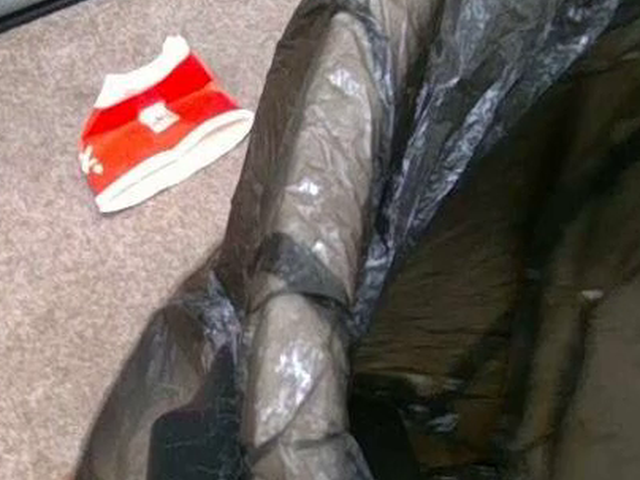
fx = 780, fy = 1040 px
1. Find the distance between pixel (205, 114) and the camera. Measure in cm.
74.7 centimetres.
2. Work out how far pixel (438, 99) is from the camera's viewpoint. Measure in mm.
156 millimetres.
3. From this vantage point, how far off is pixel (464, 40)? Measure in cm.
15.7 centimetres.
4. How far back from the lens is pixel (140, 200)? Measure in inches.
27.5 inches.
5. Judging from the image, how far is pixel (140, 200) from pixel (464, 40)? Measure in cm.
57.4 centimetres.
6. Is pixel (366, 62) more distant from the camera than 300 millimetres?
No.
